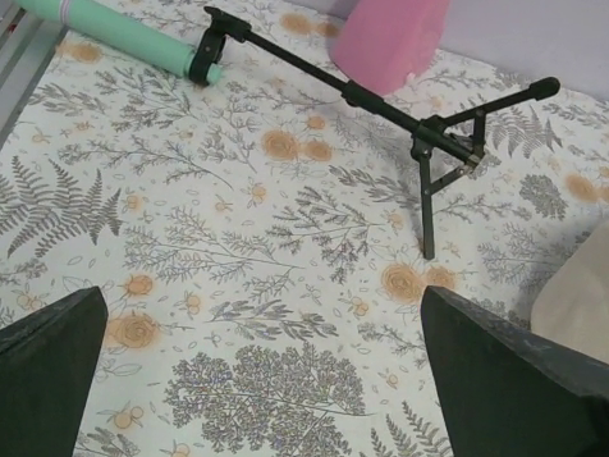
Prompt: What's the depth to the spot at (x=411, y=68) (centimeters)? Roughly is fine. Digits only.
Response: 65

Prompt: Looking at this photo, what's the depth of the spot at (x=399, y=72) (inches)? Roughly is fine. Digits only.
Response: 25

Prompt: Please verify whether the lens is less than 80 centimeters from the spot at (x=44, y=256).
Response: Yes.

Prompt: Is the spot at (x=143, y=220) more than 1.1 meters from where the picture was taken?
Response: No.

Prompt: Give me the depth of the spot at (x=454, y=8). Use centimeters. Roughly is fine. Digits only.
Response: 69

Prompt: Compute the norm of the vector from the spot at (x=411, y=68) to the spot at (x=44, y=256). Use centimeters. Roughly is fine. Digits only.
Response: 45

